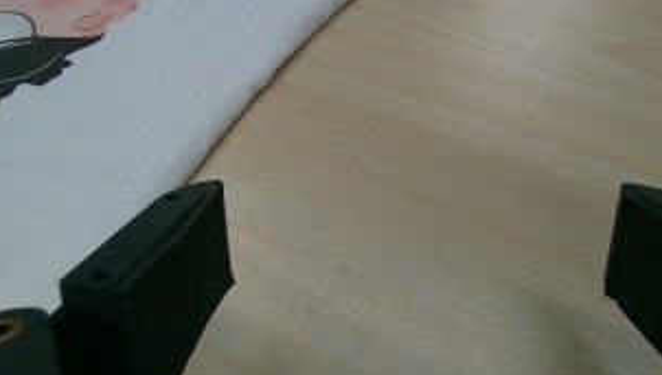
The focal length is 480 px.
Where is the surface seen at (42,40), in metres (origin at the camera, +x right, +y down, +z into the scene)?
(-0.111, -0.057, 0.191)

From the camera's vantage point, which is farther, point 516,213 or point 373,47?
point 373,47

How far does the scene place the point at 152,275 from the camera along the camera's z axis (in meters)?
0.069

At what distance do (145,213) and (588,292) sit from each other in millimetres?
102

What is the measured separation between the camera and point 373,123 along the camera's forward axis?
153mm

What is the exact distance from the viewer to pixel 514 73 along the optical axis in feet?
0.524

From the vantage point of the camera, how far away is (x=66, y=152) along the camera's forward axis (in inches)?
6.07

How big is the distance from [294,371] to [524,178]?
82 millimetres

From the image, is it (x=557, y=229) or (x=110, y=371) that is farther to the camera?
(x=557, y=229)

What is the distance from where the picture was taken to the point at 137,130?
0.156m

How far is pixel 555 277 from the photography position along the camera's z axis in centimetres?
11.7

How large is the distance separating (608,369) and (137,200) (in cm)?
12.9

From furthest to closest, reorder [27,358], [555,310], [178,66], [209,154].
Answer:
[178,66], [209,154], [555,310], [27,358]

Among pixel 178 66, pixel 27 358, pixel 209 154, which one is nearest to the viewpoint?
pixel 27 358

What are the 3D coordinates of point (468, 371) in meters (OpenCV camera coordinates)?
(0.031, 0.042, 0.107)

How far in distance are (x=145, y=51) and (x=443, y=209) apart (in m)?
0.125

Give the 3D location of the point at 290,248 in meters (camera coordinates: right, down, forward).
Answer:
(-0.010, 0.016, 0.130)

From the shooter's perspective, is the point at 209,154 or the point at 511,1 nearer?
the point at 209,154

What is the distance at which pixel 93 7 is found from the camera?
20.1 centimetres

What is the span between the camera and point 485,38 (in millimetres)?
172

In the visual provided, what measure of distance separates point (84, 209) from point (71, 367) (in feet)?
0.276

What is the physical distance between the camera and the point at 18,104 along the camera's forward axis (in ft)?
0.558

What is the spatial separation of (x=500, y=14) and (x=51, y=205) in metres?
0.167
